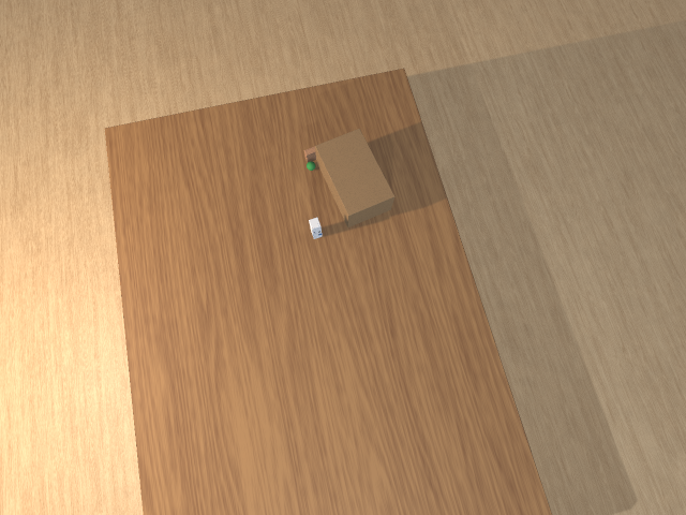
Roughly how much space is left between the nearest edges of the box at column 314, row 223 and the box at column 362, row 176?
0.070 m
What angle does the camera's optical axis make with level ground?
74°
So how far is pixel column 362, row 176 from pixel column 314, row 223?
0.173 m
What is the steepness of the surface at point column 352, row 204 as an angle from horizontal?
0°
